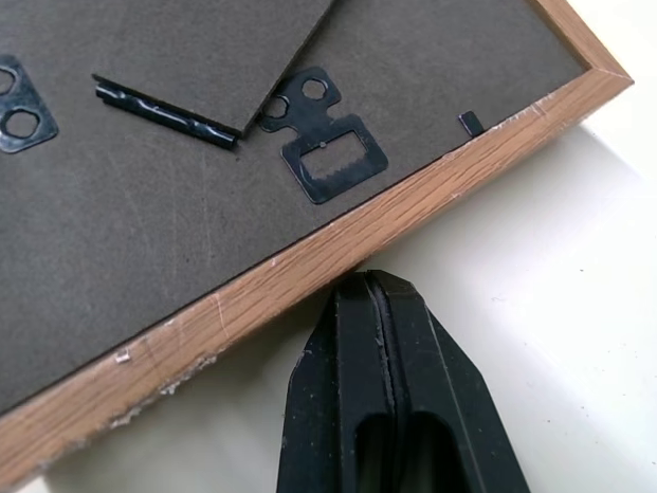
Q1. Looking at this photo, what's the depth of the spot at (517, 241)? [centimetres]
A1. 12.0 centimetres

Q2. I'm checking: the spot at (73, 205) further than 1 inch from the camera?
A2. yes

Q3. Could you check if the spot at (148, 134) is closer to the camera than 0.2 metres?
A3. yes

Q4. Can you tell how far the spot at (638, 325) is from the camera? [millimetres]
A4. 113 millimetres

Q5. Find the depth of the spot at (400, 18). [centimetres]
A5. 11.4 centimetres

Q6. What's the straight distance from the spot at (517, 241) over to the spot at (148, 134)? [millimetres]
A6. 101 millimetres

